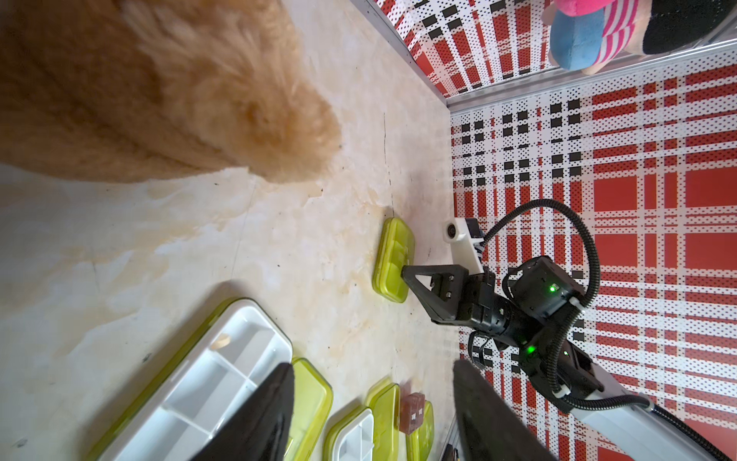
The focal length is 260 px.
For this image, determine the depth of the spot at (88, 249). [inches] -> 4.5 in.
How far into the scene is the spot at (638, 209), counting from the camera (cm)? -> 54.3 cm.
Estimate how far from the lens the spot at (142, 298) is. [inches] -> 5.1 in.
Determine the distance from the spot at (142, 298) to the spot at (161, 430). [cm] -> 6.7 cm.
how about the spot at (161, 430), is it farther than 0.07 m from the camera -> Yes.
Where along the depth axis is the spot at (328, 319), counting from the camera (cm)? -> 24.8 cm.
